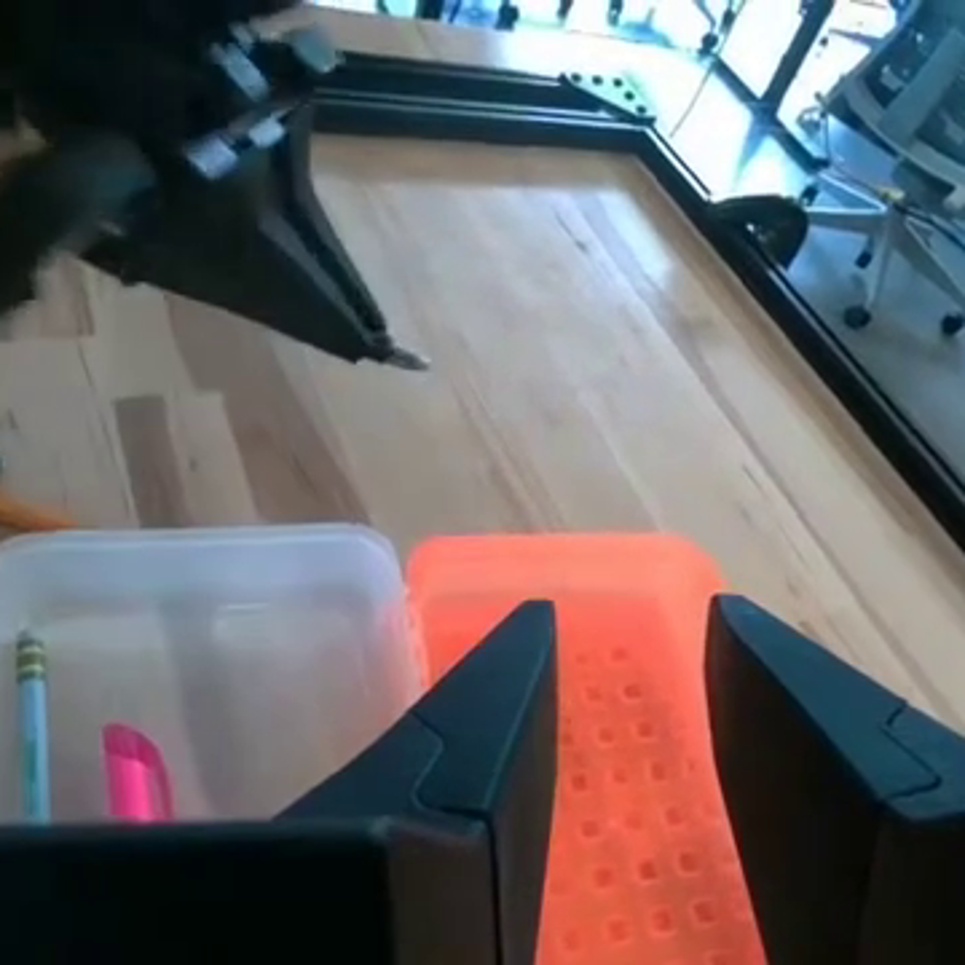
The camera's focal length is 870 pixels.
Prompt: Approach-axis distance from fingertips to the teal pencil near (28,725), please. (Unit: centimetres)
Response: 12.6 cm.

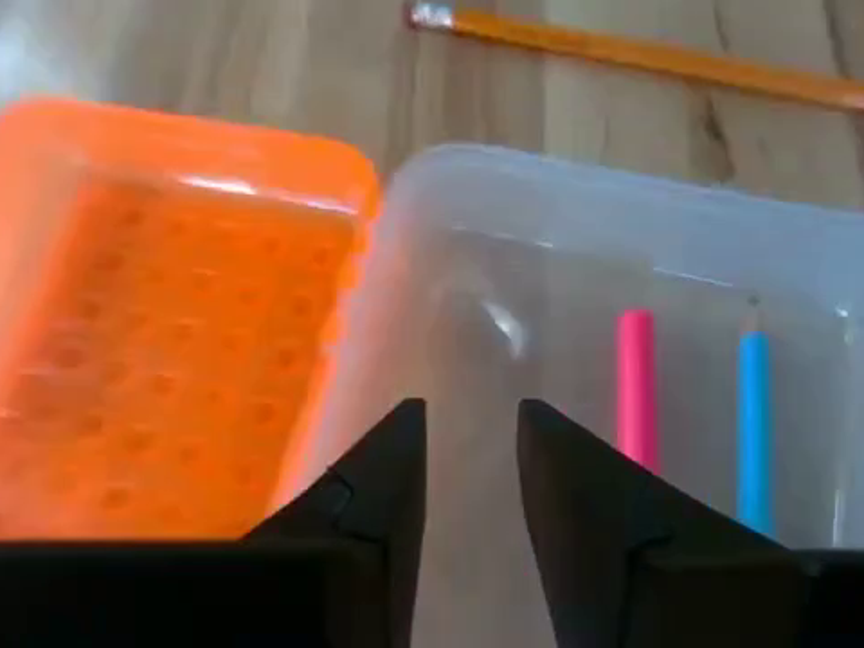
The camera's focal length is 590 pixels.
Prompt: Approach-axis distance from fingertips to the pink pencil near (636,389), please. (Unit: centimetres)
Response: 4.1 cm.

